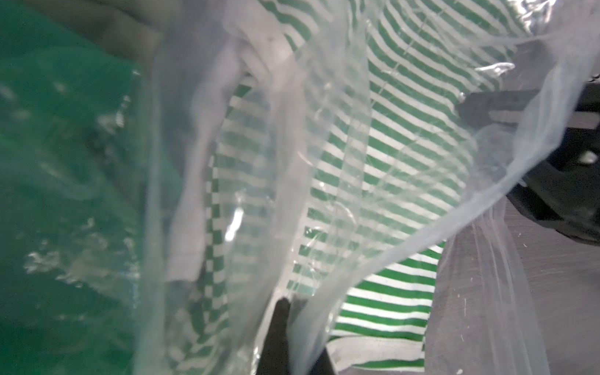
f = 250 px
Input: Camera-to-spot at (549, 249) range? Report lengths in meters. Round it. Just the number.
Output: 0.32
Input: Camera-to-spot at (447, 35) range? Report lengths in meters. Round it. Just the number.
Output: 0.18
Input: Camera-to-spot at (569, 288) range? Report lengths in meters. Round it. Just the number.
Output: 0.35
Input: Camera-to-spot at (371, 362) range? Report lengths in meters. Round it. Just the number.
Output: 0.19
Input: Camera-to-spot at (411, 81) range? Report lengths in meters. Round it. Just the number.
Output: 0.17
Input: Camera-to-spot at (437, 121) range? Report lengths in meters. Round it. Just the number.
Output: 0.18
